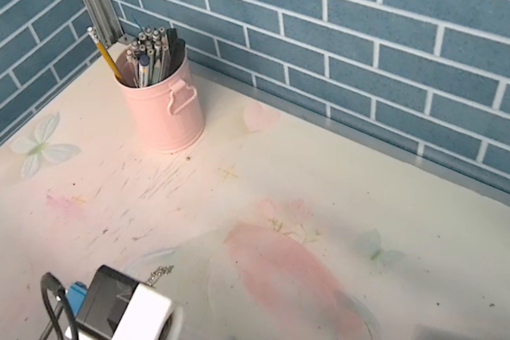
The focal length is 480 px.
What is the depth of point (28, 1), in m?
0.74
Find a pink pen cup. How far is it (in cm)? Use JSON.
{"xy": [163, 105], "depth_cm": 58.3}
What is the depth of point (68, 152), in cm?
68.1
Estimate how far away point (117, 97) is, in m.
0.73
